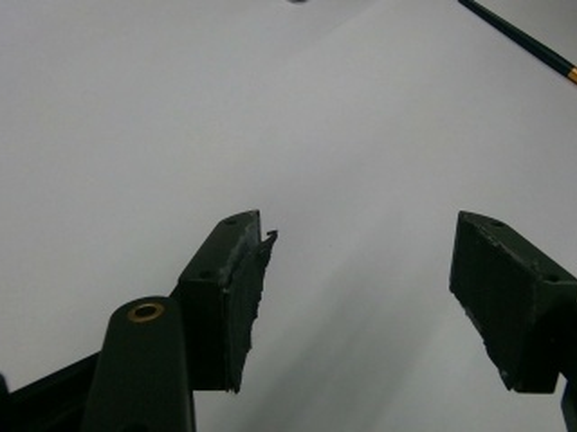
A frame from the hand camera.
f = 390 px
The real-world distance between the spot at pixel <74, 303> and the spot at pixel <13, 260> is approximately 3.8 centimeters.
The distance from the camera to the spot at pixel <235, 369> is 7.9 centimeters.
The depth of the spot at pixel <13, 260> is 18.7 centimeters.
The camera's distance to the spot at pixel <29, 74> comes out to 25.3 centimeters.
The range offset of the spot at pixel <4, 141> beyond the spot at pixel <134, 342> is 16.1 centimeters.
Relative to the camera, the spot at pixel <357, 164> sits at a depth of 21.3 centimeters.
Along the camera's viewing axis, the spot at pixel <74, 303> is 17.6 centimeters out.
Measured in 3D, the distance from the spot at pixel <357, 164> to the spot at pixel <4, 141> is 19.1 centimeters.
